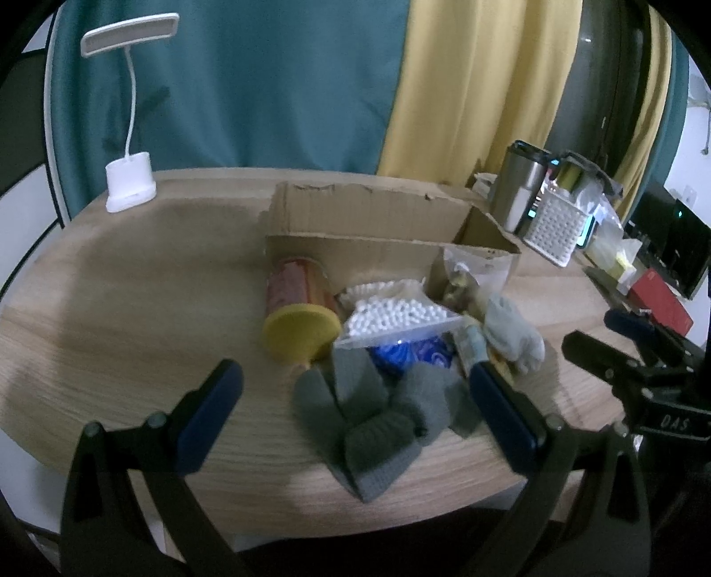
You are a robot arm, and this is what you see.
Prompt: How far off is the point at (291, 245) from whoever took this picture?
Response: It's roughly 205 mm from the lens.

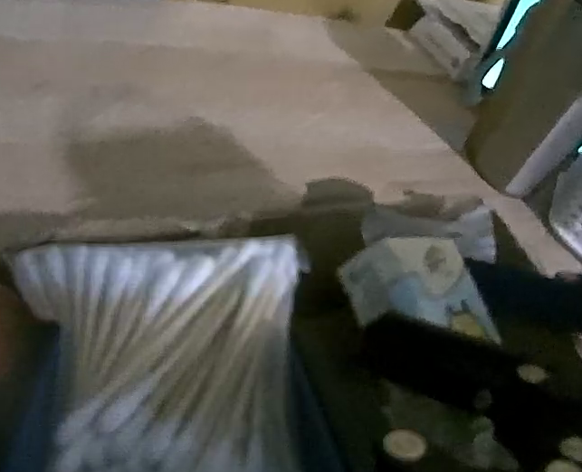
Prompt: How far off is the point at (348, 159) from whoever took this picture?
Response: It's roughly 345 mm from the lens.

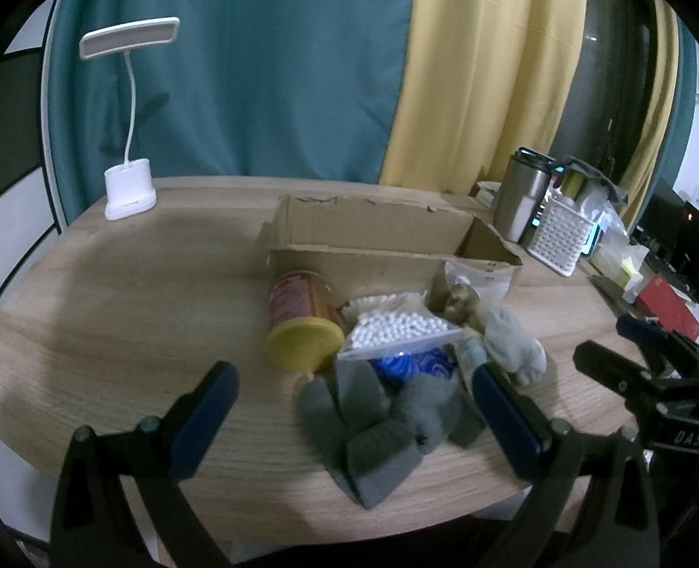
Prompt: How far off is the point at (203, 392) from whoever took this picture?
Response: It's roughly 79 mm from the lens.

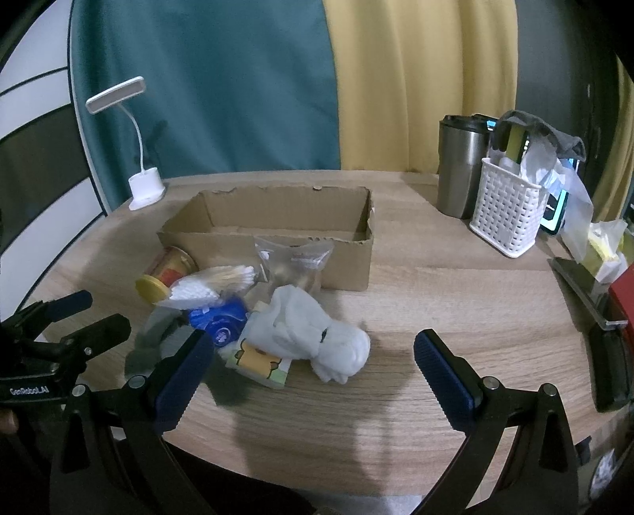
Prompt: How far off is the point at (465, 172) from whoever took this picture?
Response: It's roughly 303 mm from the lens.

